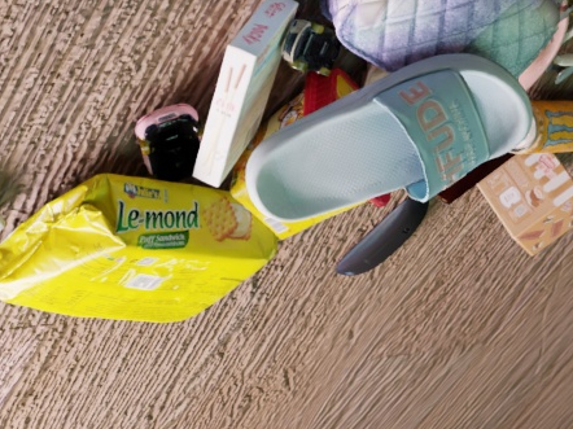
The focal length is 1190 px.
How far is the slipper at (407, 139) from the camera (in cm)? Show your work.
Edges: (259, 212), (517, 82)
Real size parallel to the image plane ≈ 23.7 cm
Size in the image = sqrt((517 - 259)^2 + (212 - 82)^2) = 289 px
Depth = focal length * real size / size in the image = 1190 * 23.7 / 289 = 97.6 cm
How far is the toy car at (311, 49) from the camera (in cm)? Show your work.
Edges: (281, 47), (341, 47)
Real size parallel to the image plane ≈ 5.1 cm
Size in the image = 341 - 281 = 60 px
Depth = focal length * real size / size in the image = 1190 * 5.1 / 60 = 101.2 cm
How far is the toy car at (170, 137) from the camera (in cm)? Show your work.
Edges: (173, 104), (173, 182)
Real size parallel to the image plane ≈ 6.7 cm
Size in the image = 182 - 104 = 78 px
Depth = focal length * real size / size in the image = 1190 * 6.7 / 78 = 102.2 cm
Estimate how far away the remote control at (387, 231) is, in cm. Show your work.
Edges: (345, 275), (425, 201)
Real size parallel to the image plane ≈ 12.4 cm
Size in the image = sqrt((425 - 345)^2 + (275 - 201)^2) = 109 px
Depth = focal length * real size / size in the image = 1190 * 12.4 / 109 = 135.4 cm
